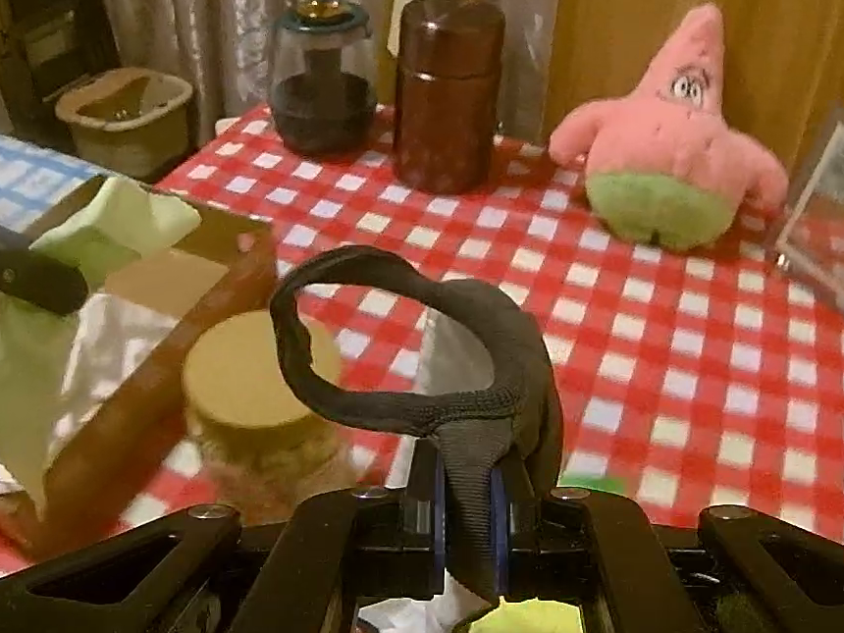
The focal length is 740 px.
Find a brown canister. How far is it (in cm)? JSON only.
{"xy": [452, 41], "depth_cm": 70.6}
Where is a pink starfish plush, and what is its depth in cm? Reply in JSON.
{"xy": [670, 175], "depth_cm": 68.2}
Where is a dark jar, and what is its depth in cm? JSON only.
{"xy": [321, 77], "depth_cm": 79.7}
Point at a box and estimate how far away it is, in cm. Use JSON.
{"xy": [125, 445], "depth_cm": 49.1}
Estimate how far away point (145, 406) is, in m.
0.507
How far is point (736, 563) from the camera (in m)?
0.081
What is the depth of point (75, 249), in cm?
26.1
